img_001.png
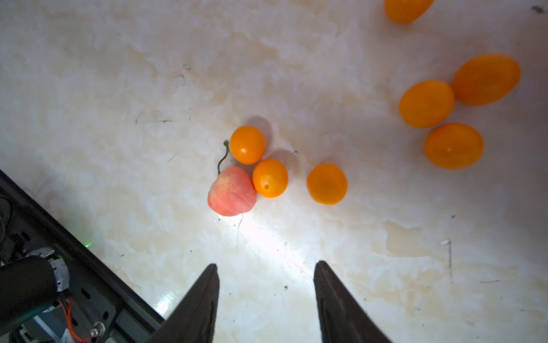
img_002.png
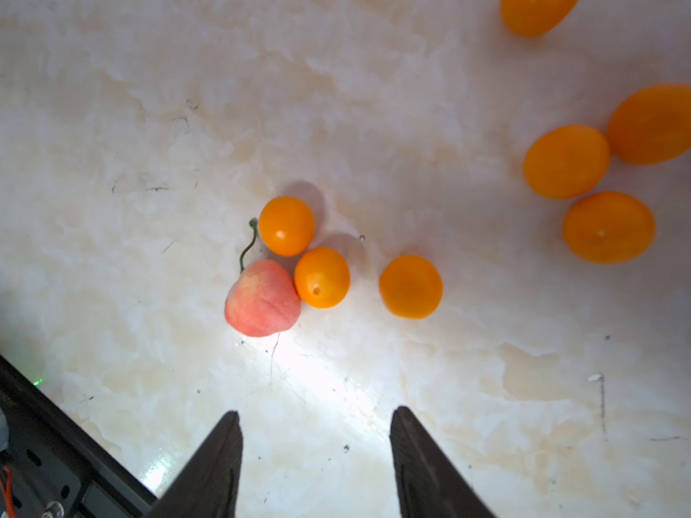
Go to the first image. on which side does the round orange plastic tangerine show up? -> right
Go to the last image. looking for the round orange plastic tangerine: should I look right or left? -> right
